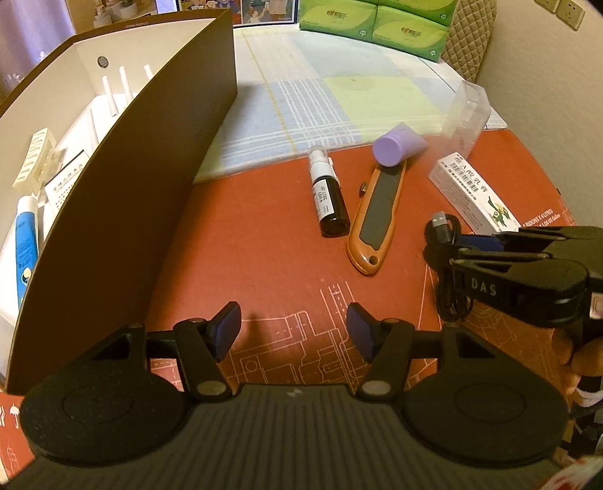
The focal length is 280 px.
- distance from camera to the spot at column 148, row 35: 22.9 cm.
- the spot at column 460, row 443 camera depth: 3.7 cm.
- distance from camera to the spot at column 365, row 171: 26.3 cm.
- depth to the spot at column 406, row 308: 20.1 cm.
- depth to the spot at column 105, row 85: 27.7 cm.
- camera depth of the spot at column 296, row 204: 24.1 cm.
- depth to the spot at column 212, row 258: 21.4 cm.
